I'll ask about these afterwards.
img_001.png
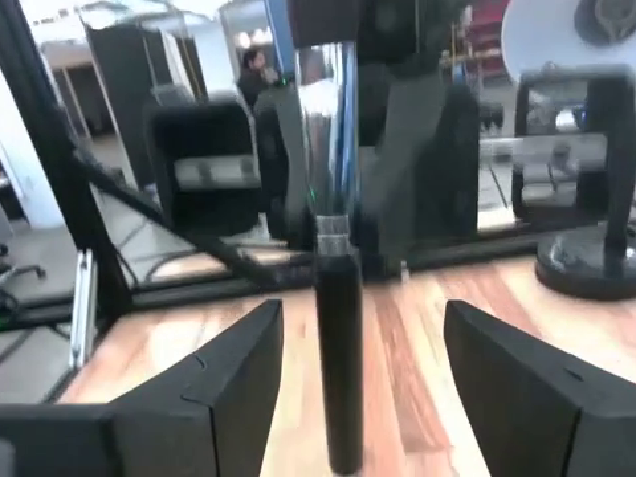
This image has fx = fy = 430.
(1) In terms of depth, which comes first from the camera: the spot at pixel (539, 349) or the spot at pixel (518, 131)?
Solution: The spot at pixel (539, 349).
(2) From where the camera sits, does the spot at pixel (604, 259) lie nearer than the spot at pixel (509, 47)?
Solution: No.
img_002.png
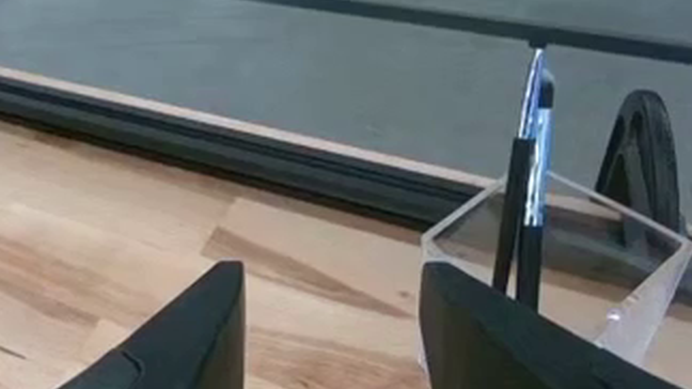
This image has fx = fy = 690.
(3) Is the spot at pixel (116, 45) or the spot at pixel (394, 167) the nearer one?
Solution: The spot at pixel (394, 167).
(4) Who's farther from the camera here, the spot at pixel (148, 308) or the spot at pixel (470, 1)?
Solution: The spot at pixel (470, 1).
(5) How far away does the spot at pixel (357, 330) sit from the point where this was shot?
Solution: 11.8 inches.
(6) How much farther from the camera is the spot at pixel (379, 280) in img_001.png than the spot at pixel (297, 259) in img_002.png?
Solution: 10.7 inches.
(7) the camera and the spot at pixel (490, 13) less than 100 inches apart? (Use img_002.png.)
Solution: Yes.
